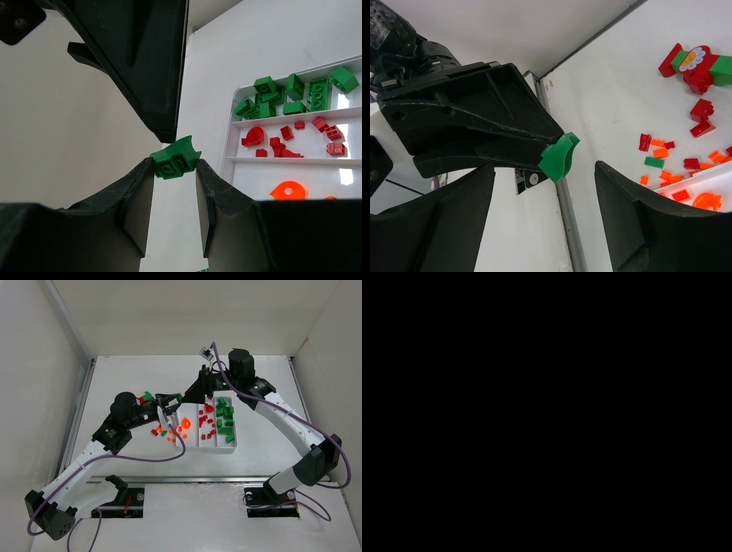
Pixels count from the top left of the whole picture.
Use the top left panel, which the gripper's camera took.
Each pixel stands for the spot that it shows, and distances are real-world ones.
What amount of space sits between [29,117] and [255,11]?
65.9cm

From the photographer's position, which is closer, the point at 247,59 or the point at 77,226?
the point at 77,226

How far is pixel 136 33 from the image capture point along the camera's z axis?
0.330 ft

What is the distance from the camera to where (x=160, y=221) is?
0.631m

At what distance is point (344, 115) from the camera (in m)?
0.355

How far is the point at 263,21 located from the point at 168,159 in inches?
23.68

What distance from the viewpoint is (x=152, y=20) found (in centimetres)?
10.0

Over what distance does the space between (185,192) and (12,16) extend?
0.507m

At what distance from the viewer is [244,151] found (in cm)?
48.6

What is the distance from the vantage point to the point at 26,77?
1.665 ft

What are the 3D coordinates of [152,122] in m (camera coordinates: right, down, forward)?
(-0.015, -0.008, 0.108)

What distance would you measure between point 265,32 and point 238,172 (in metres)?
0.372

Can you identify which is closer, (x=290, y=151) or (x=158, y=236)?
(x=290, y=151)

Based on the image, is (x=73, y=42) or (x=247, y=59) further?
(x=247, y=59)

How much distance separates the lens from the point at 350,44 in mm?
396

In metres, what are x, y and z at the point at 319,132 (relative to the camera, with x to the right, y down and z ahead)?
(0.238, -0.012, 0.380)

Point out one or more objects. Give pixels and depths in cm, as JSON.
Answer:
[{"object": "small green lego", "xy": [176, 155], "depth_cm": 13.9}]

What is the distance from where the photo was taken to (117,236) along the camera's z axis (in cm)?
7.2
